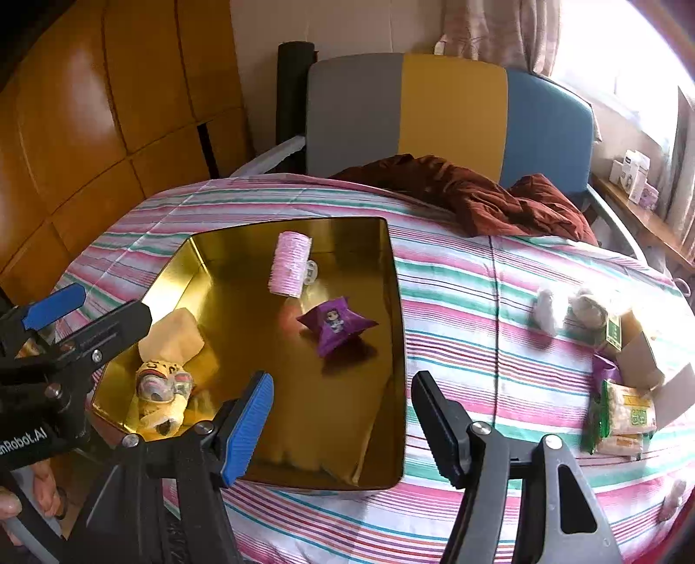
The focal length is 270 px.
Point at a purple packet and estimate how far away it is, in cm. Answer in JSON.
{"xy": [336, 326], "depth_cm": 22.6}
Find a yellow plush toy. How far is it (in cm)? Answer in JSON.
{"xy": [160, 390], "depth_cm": 16.8}
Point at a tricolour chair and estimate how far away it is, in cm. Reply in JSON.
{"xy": [447, 113], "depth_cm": 68.3}
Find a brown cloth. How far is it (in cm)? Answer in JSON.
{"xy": [499, 200], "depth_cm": 35.1}
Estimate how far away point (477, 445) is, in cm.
6.6
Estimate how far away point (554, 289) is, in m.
0.284
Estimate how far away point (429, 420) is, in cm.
8.9
